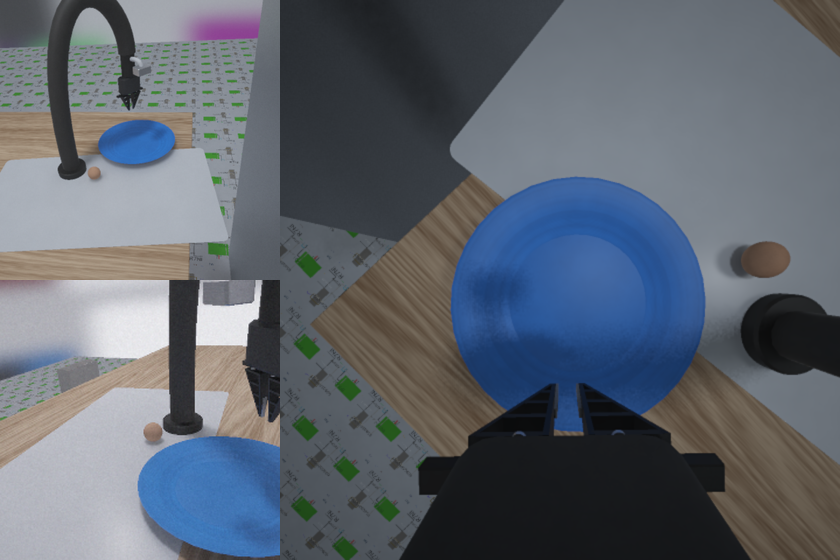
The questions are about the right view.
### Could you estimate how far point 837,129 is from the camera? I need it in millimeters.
Point 837,129 sits about 269 mm away.

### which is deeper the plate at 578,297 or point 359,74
It would be point 359,74.

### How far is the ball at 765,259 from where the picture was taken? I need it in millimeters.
It's roughly 233 mm from the lens.

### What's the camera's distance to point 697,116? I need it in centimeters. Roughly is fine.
Depth: 26 cm.

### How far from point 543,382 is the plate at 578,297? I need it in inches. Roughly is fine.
About 4 in.

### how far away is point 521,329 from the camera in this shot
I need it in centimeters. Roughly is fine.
About 26 cm.

